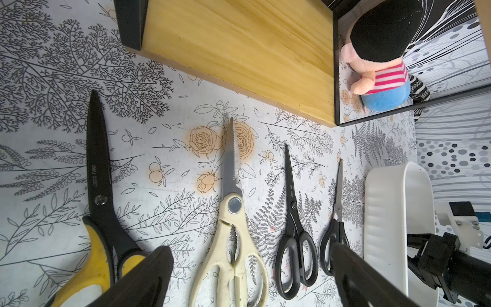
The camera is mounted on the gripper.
- the black scissors seen at [335, 234] forward separation from fingertips along the approach axis: 12.2 cm.
